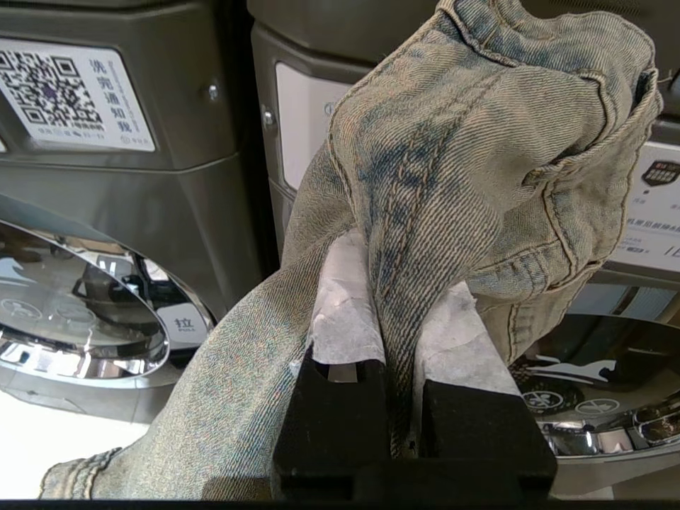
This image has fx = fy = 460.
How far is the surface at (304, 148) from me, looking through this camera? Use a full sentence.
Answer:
The distance between the lens and the surface at (304, 148) is 313 millimetres.
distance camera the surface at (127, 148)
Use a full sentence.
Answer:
In this image, the depth of the surface at (127, 148) is roughly 363 millimetres.
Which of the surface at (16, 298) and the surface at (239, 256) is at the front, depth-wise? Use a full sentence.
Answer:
Of the surface at (16, 298) and the surface at (239, 256), nearest the camera position is the surface at (239, 256).
